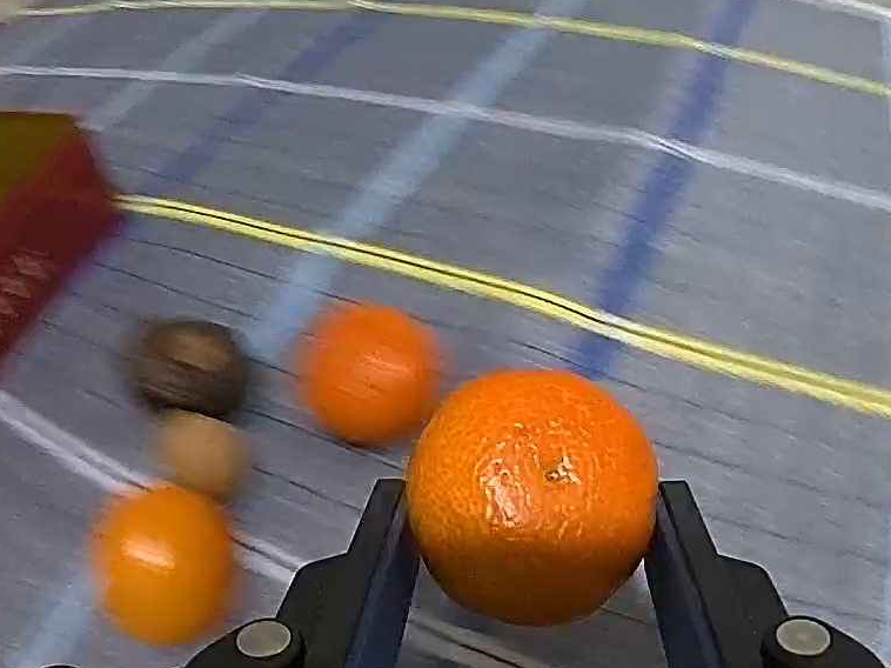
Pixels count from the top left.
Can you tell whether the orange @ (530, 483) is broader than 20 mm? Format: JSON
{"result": true}

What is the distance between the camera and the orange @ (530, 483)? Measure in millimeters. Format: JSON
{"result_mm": 99}

